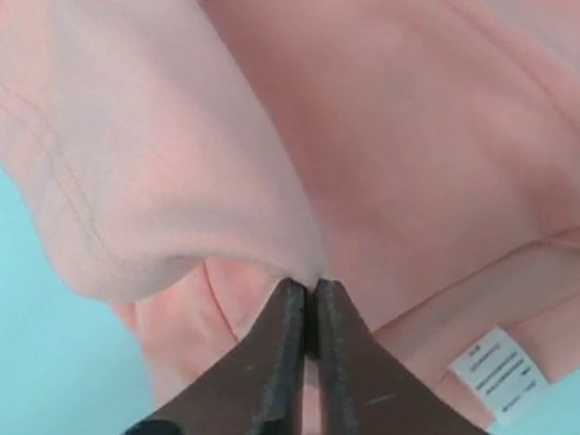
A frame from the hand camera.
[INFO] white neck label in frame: Yes
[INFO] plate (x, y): No plate in view
